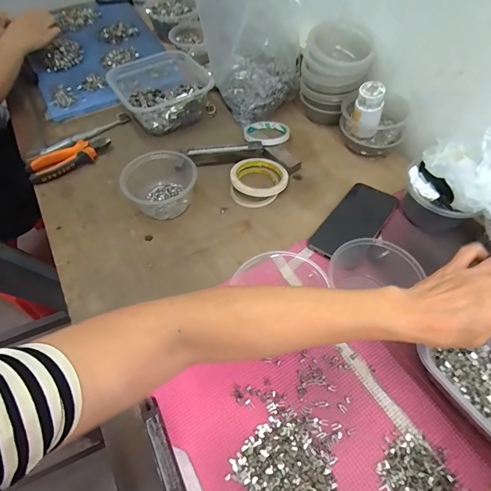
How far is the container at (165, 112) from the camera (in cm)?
68.1
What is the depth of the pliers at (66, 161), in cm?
61.4
